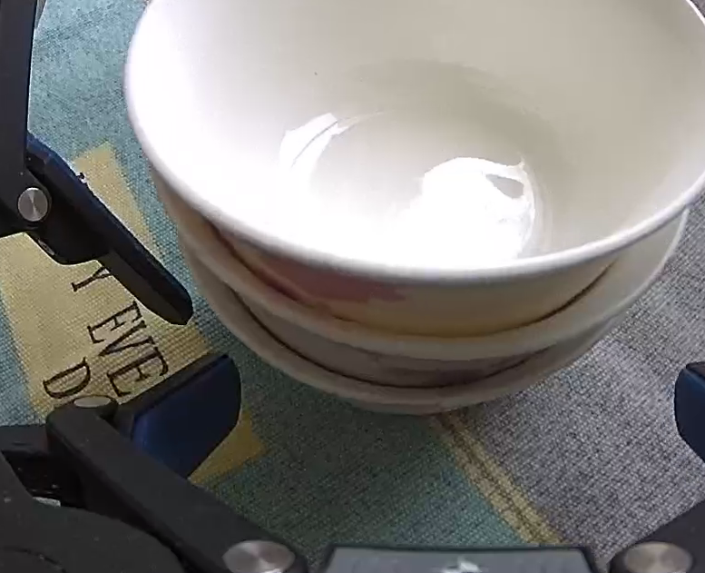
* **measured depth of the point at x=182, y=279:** 7.6 in
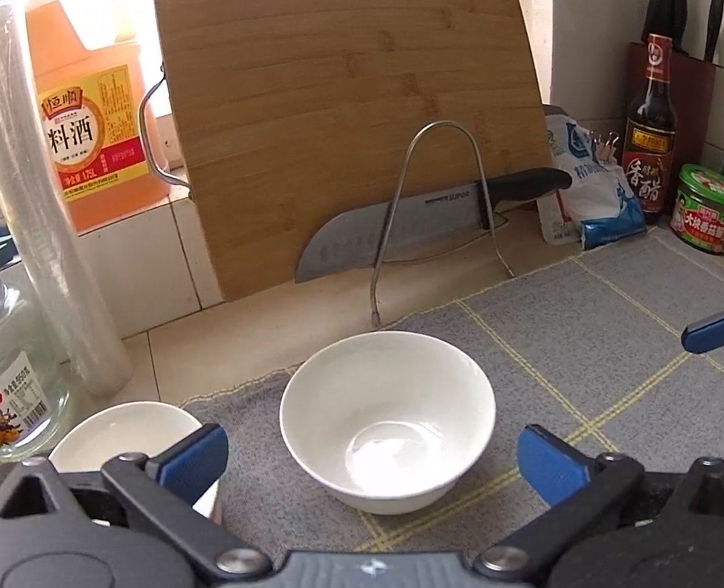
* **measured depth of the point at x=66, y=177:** 11.4 in
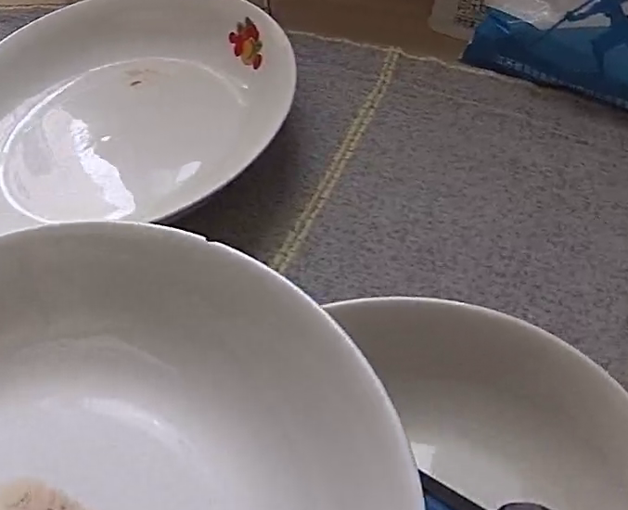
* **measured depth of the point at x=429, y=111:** 12.4 in
